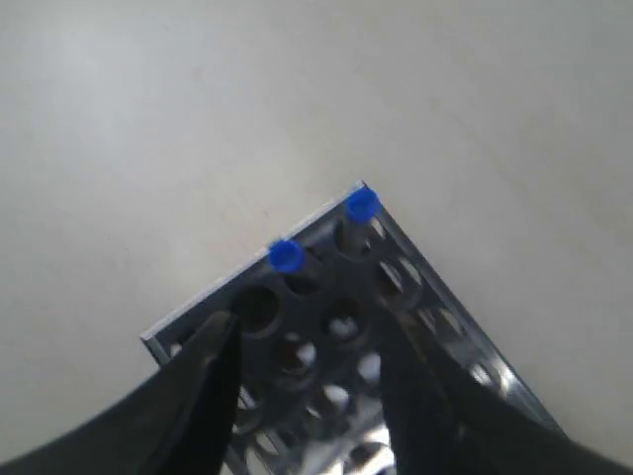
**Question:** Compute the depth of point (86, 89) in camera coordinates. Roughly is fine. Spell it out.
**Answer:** Thirty centimetres

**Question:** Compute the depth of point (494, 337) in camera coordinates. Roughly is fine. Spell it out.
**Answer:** Twenty-eight centimetres

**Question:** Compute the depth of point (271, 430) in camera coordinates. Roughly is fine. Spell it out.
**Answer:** Nineteen centimetres

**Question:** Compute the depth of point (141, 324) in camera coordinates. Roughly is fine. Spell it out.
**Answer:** Twenty-seven centimetres

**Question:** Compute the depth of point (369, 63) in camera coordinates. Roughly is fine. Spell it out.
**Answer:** Thirty centimetres

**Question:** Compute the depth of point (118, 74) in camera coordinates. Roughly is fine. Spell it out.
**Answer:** Thirty centimetres

